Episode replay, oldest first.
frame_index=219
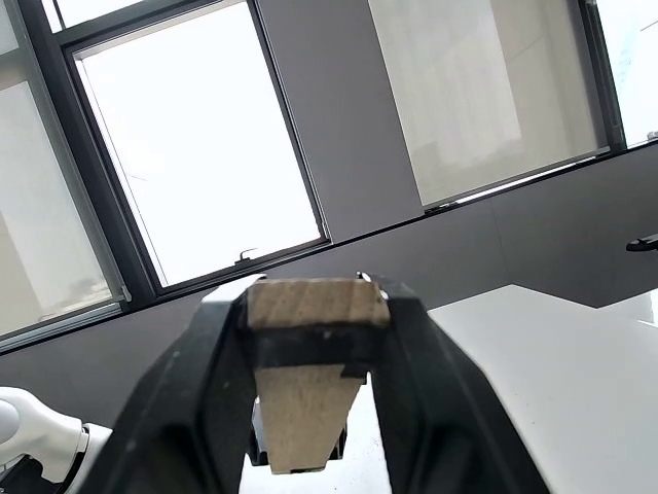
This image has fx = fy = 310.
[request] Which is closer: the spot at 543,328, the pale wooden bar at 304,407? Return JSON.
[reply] {"result": "pale wooden bar at 304,407"}
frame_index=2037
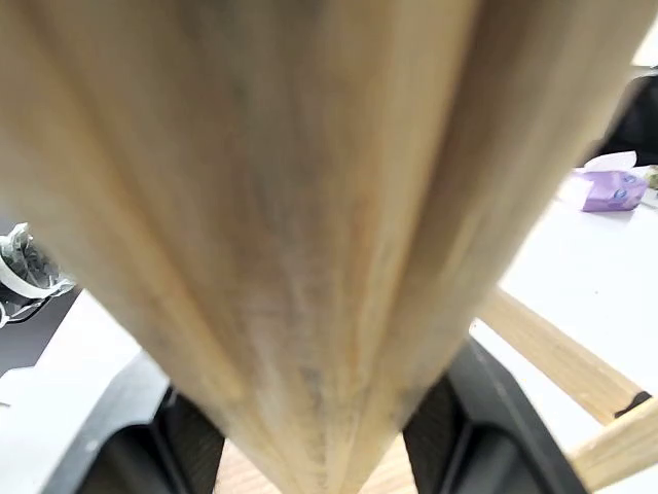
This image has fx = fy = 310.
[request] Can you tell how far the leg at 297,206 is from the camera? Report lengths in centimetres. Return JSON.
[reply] {"result_cm": 4.0}
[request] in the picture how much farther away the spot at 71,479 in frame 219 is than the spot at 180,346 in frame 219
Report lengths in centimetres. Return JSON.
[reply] {"result_cm": 24.9}
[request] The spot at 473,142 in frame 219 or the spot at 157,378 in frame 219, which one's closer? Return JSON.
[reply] {"result": "spot at 157,378 in frame 219"}
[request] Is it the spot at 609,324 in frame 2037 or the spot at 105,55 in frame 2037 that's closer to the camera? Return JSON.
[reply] {"result": "spot at 105,55 in frame 2037"}
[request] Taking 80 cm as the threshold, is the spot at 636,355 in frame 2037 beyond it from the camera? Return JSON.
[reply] {"result": false}
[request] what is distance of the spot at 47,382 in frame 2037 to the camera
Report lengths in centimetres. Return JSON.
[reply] {"result_cm": 31.6}
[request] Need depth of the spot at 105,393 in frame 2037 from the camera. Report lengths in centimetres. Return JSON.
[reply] {"result_cm": 5.8}
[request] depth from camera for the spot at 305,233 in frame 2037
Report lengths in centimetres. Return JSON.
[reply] {"result_cm": 4.2}
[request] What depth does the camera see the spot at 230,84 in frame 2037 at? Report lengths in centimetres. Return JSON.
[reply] {"result_cm": 3.4}
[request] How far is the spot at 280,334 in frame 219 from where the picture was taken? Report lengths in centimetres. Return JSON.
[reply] {"result_cm": 7.4}
